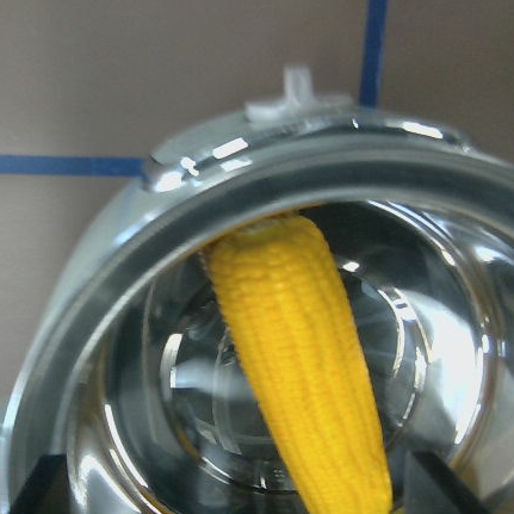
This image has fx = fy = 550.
Query: Which direction along each gripper axis, and how far, to get the fingertips on the corn seen at (279, 290) (mm)? Roughly is fine. Tell me briefly.
Result: The corn seen at (279, 290) is 21 millimetres to the right, 44 millimetres up and 48 millimetres forward.
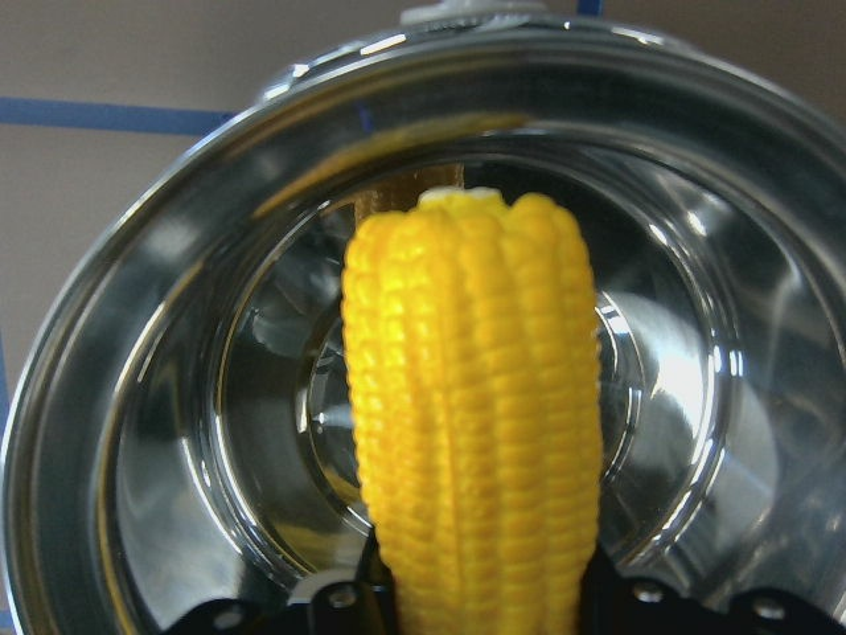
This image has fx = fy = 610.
Query: Which direction along each gripper axis, and how far, to get the fingertips on the corn seen at (468, 304) (mm)? Roughly is fine. Tell me briefly.
Result: The corn seen at (468, 304) is 4 millimetres to the left, 65 millimetres up and 39 millimetres back.
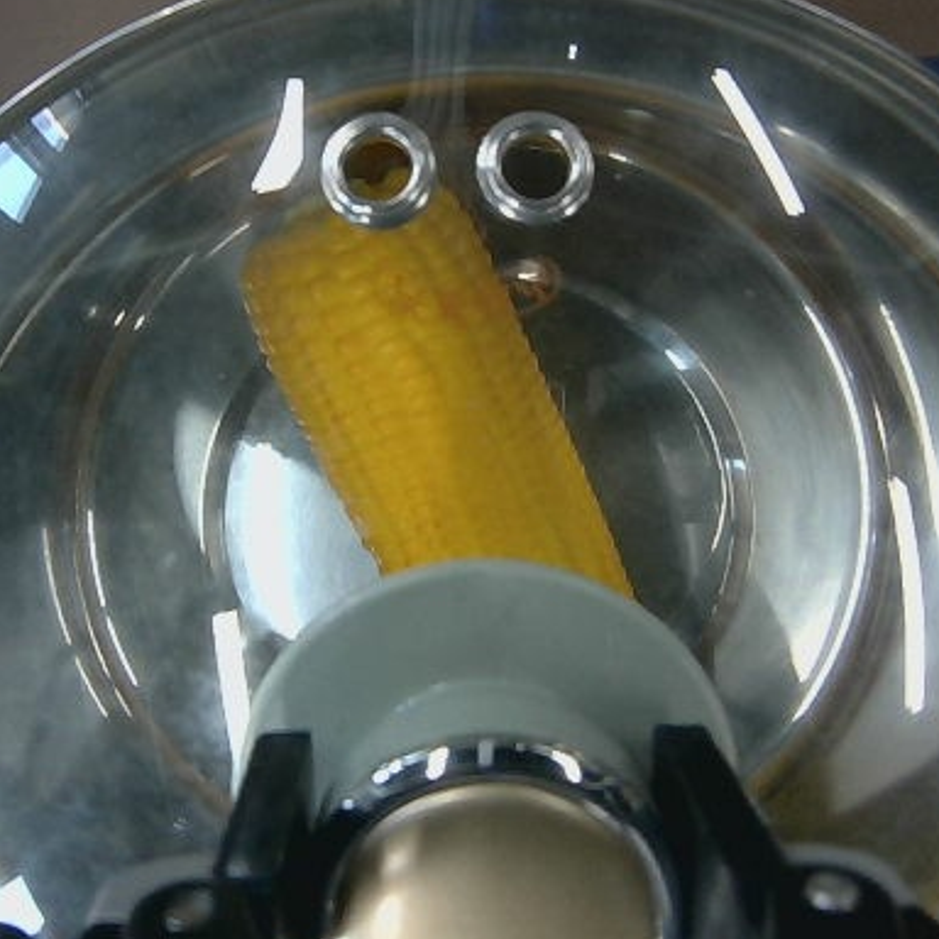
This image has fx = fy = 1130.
Query: Which direction along each gripper axis, and how far, to get the fingertips on the lid seen at (854, 377) (mm)? Roughly is fine. Tell me briefly.
Result: The lid seen at (854, 377) is 87 millimetres to the right, 49 millimetres up and 89 millimetres forward.
